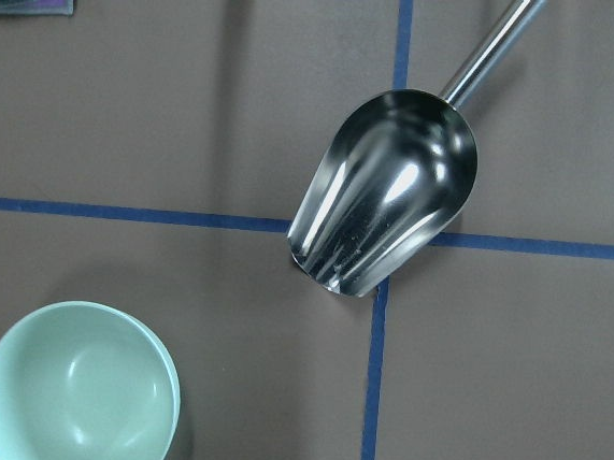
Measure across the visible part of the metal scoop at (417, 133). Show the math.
True span ≈ 8.5 cm
Edges: (364, 103), (476, 168)
Span in pixels = √((476 − 364)² + (168 − 103)²) = 129 px
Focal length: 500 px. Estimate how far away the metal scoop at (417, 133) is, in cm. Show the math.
Depth = focal length × true span ÷ span in pixels = 500 × 8.5 ÷ 129 = 32.9 cm
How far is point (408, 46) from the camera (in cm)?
37.1
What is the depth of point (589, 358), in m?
0.35
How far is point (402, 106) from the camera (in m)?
0.33
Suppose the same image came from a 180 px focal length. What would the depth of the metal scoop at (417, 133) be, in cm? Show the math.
Depth = focal length × true span ÷ span in pixels = 180 × 8.5 ÷ 129 = 11.9 cm
